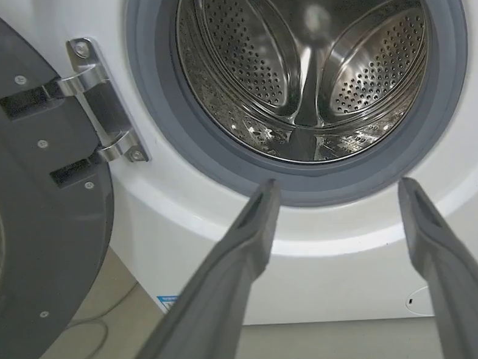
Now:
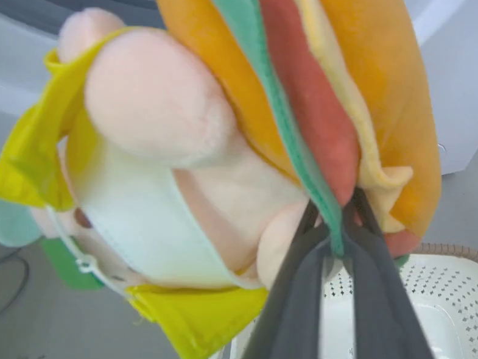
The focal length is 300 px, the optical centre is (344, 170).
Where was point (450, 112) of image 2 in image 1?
hidden
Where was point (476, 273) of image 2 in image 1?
out of view
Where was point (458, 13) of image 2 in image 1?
[471, 201]
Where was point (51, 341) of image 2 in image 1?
out of view
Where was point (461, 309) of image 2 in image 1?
out of view
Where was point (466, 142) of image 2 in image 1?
out of view
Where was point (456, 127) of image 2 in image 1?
out of view
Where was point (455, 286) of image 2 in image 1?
out of view
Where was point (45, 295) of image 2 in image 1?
out of view
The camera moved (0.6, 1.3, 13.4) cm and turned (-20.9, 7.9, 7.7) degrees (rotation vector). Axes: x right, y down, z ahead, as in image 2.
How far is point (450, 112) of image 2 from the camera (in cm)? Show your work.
Same point in image 1: hidden, so can't triangulate
Depth ≈ 35.5 cm
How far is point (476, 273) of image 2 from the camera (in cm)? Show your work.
Same point in image 1: out of view, so can't triangulate
Depth ≈ 33.0 cm
